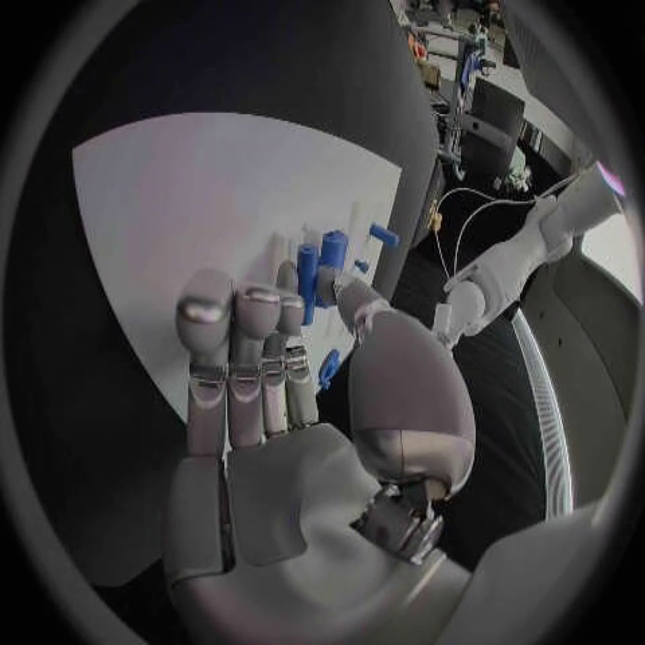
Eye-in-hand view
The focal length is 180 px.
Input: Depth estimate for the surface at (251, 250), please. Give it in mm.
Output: It's roughly 121 mm from the lens.
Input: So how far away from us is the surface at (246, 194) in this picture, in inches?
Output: Around 3.9 in.
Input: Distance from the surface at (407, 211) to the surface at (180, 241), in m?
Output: Estimated: 0.494 m.
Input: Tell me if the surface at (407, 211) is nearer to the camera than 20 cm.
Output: No.
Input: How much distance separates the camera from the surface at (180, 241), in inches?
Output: The surface at (180, 241) sits about 3.1 in away.
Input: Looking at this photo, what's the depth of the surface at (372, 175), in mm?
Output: Its depth is about 196 mm.
